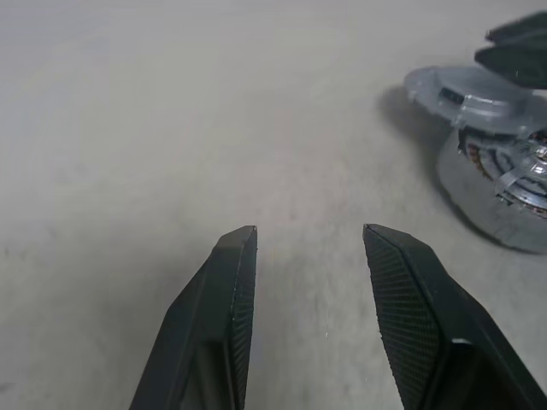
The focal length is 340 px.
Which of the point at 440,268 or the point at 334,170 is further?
the point at 334,170

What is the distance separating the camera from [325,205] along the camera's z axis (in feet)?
0.640

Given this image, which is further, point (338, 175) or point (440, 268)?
point (338, 175)

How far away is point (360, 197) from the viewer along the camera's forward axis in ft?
0.658

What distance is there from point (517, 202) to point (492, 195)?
0.012 metres

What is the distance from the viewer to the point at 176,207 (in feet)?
0.606

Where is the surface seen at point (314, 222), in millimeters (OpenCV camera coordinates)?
(22, 9, 186)

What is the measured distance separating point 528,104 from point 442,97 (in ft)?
0.159

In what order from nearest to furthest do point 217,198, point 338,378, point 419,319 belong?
point 419,319
point 338,378
point 217,198

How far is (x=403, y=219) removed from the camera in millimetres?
194

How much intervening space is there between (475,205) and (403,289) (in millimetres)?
140

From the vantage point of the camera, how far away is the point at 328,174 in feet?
0.690

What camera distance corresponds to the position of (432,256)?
74mm

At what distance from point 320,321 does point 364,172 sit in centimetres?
10.2

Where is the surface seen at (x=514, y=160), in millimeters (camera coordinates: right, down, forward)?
(128, -25, 177)

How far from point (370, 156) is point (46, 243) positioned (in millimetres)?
193

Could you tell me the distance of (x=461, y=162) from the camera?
0.616 feet

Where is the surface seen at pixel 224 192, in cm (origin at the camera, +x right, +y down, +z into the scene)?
(-2.8, -0.8, 19.4)

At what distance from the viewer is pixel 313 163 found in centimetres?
21.5

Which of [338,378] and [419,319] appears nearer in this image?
[419,319]

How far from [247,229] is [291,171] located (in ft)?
0.374

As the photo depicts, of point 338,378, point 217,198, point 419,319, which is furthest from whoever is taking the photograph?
point 217,198

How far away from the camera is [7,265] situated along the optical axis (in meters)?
0.156
